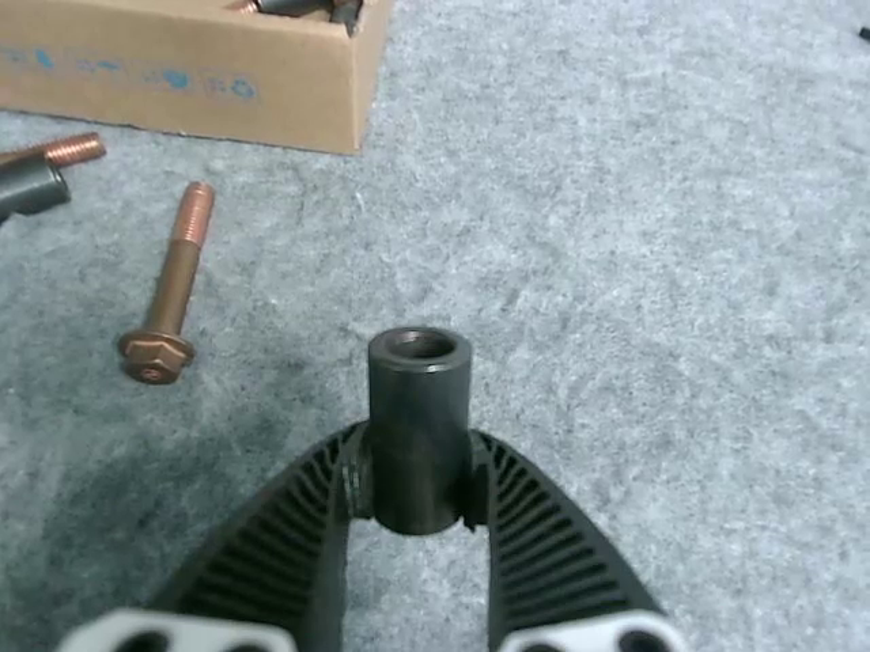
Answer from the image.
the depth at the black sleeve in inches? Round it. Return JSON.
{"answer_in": 4}
